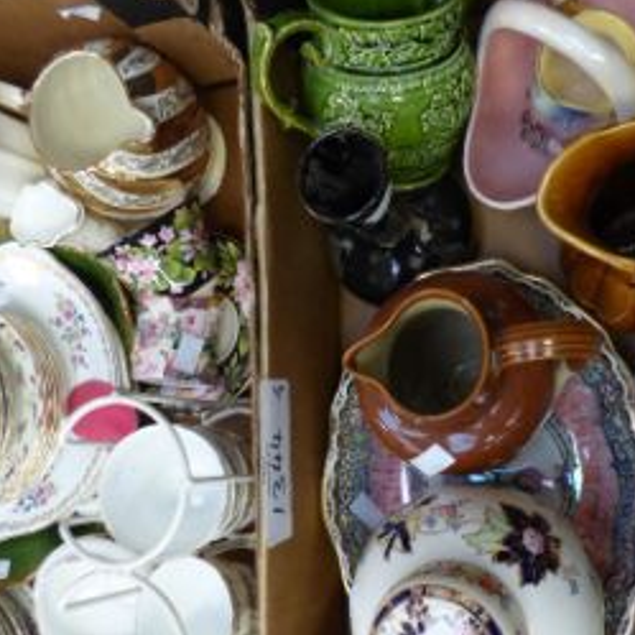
Question: what's the real distance the pink ceramic dish located at [513, 80] to the white plate located at [75, 353]
Answer: Approx. 33 centimeters.

Question: How far away does the pink ceramic dish located at [513, 80] sit from the point where this was shot?
Answer: Approx. 86 centimeters.

